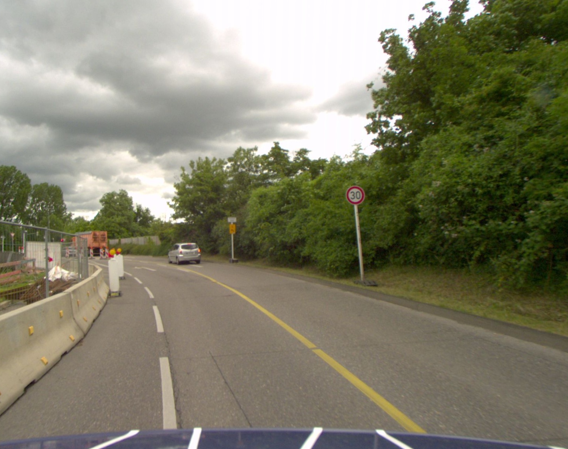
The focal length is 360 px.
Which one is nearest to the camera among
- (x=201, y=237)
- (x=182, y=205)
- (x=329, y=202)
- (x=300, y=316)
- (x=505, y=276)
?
(x=300, y=316)

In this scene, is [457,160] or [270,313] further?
[457,160]

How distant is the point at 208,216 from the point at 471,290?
23.8m

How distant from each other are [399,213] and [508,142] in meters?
3.53

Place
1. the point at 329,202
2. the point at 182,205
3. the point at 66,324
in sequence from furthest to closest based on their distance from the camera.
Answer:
the point at 182,205, the point at 329,202, the point at 66,324

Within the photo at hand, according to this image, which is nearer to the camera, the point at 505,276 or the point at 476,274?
the point at 505,276

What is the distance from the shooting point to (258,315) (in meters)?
8.18

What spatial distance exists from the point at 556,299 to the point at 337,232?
733cm

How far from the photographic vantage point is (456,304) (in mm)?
9267

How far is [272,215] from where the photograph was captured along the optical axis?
20.0 meters

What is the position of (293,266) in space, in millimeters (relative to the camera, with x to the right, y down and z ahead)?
(276, 2197, 19155)

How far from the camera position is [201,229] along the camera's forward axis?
33.8 m

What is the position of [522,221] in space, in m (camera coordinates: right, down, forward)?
(4.48, 0.00, 8.42)

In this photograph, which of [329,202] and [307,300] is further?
[329,202]

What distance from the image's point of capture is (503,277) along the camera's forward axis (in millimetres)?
8340

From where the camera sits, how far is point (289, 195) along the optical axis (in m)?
18.3

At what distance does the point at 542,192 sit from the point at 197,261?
63.1 ft

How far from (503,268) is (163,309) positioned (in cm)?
755

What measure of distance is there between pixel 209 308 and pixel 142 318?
1760 mm

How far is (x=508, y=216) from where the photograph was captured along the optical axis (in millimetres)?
9144

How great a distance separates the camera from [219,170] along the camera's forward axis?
126 feet

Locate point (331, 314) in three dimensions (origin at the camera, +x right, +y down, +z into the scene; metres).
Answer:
(0.95, 2.02, 8.29)

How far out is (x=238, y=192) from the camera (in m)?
30.6
